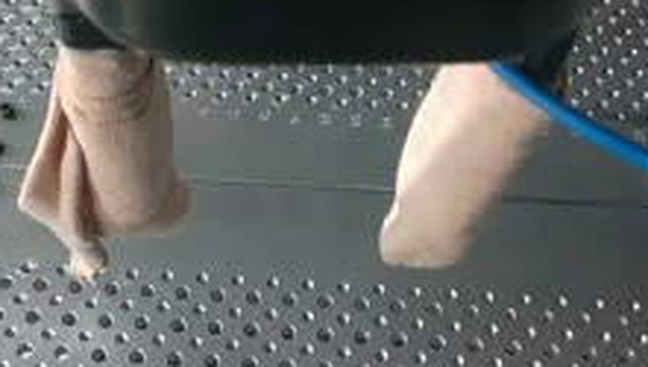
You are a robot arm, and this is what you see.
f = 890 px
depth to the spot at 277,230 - 20.7 inches
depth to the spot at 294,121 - 22.7 inches
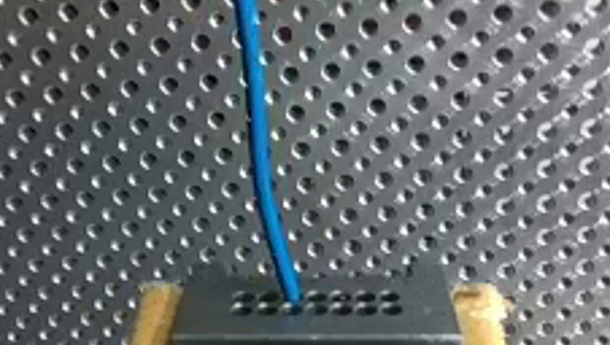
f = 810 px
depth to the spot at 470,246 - 16.8 inches
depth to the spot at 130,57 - 15.5 inches
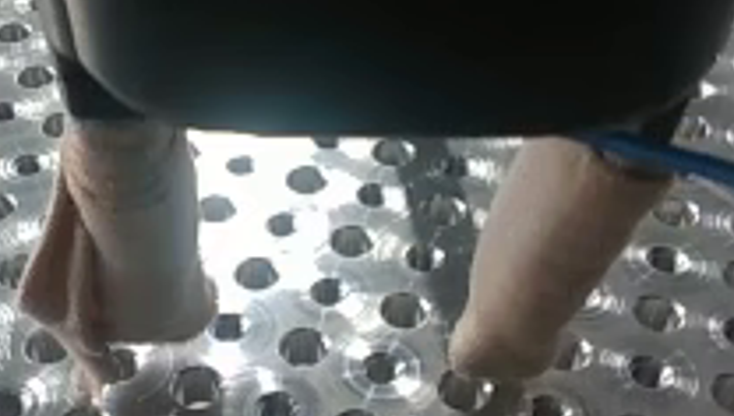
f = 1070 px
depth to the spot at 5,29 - 10.1 inches
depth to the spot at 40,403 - 6.9 inches
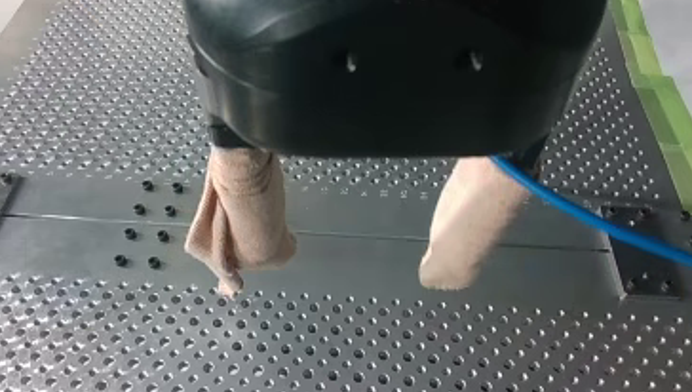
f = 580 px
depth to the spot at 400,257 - 20.8 inches
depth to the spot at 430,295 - 19.8 inches
